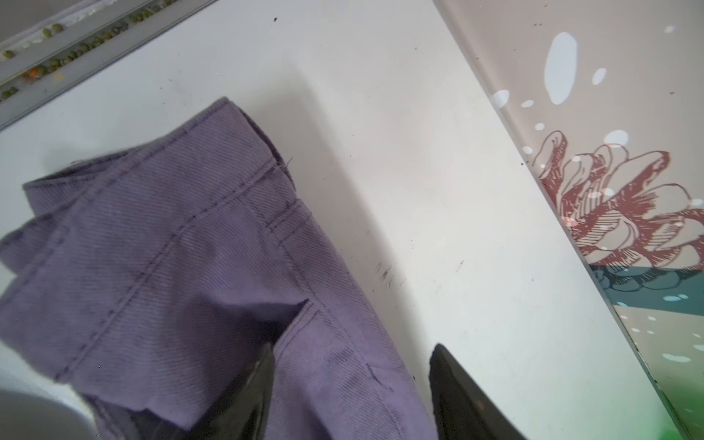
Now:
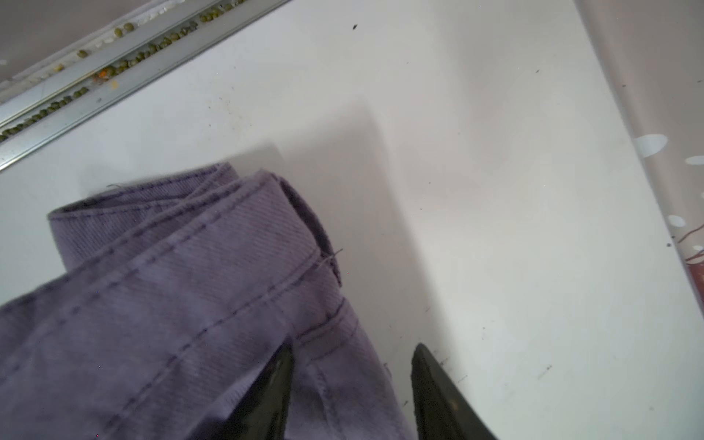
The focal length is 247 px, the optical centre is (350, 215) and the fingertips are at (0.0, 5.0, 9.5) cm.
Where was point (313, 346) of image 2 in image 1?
[279, 229]
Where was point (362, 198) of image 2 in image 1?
[304, 150]
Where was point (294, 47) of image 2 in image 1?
[228, 35]
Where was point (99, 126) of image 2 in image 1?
[52, 112]
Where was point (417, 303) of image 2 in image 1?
[360, 228]
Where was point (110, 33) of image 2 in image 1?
[38, 33]
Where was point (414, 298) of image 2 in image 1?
[357, 225]
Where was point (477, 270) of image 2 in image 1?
[400, 197]
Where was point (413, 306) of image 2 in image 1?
[357, 231]
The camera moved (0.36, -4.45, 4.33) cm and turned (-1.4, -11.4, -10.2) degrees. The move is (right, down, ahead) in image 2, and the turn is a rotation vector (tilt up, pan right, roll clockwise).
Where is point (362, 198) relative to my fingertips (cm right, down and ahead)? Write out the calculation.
In image 1: (304, 150)
Lens distortion: small, but non-square pixels can throw off triangulation
Estimated depth: about 15.6 cm
Right of the camera = (x - centre x) * depth / focal length = (362 - 350) * 15.6 / 247 = 0.8 cm
Down from the camera = (y - centre y) * depth / focal length = (198 - 215) * 15.6 / 247 = -1.1 cm
From the fingertips = (right, down, depth) - fingertips = (0.8, -1.1, 15.6) - (0.0, 5.0, 9.5) = (0.8, -6.1, 6.1) cm
Is that point where the fingertips would close? no
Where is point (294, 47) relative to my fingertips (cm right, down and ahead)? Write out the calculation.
In image 1: (228, 35)
Lens distortion: small, but non-square pixels can throw off triangulation
Estimated depth: about 14.4 cm
Right of the camera: about -3.2 cm
Down from the camera: about -9.1 cm
From the fingertips = (right, down, depth) - fingertips = (-3.2, -9.1, 14.4) - (0.0, 5.0, 9.5) = (-3.2, -14.1, 4.9) cm
Is that point where the fingertips would close? no
